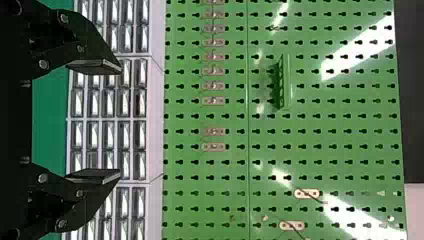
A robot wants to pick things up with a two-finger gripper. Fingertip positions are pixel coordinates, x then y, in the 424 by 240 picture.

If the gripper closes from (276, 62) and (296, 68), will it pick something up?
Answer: No

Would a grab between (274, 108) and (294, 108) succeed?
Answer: No

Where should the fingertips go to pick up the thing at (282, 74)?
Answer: [[274, 80], [293, 82]]

